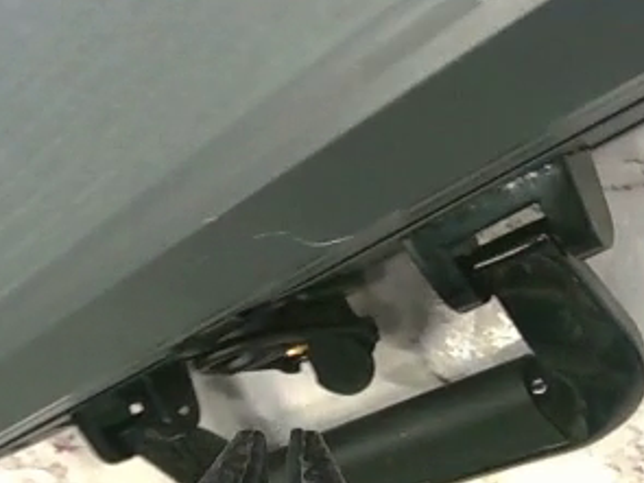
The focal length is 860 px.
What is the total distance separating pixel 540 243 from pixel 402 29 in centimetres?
7.0

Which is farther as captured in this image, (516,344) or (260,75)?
(516,344)

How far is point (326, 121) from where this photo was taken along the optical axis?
11.5cm

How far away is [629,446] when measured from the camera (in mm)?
200

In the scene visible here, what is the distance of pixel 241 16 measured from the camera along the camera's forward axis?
12.0 cm

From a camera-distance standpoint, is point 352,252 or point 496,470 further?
point 496,470

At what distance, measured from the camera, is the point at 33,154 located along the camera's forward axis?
14.7 cm

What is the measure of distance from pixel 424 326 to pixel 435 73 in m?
0.126

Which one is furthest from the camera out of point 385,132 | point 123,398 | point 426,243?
point 123,398

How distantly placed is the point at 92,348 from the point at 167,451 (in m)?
0.088

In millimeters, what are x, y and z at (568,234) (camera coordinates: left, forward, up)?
(-45, 159, 1)

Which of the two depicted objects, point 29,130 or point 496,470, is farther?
point 496,470

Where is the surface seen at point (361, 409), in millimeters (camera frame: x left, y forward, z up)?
(-11, 236, -47)

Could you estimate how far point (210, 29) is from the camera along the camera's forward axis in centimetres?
12.3

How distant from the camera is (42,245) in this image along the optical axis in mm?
149

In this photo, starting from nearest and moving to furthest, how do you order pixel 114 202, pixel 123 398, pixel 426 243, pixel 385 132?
pixel 385 132 → pixel 114 202 → pixel 426 243 → pixel 123 398

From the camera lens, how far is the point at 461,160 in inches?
4.50

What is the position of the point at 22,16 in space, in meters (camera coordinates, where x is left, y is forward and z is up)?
(0.049, 0.143, 0.036)

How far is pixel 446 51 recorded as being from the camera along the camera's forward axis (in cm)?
10.5

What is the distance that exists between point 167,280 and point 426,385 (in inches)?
4.25

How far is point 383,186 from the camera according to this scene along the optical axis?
0.390ft
